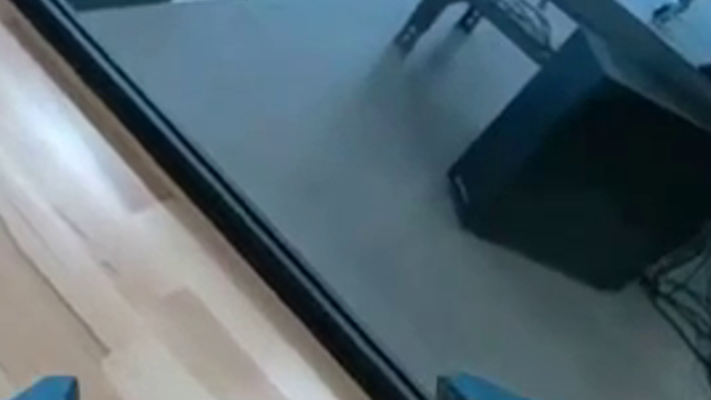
dist the surface at column 637, row 310 to the surface at column 587, row 6: 0.89 metres
lens-to-surface at column 248, row 294 distance: 0.50 metres
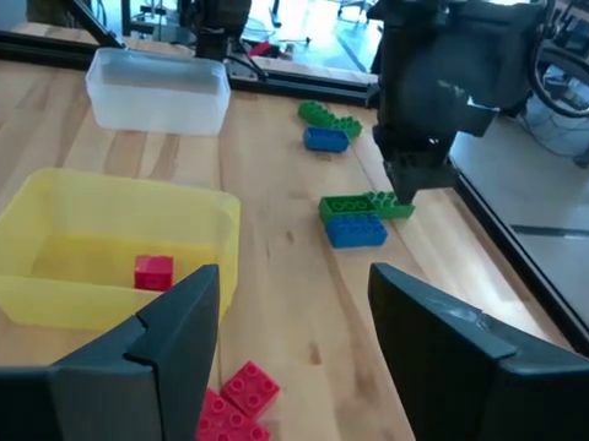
dist the surface at column 459, row 184 to the surface at column 322, row 309: 0.34 metres
lens-to-surface at column 459, row 184 distance: 0.61 metres
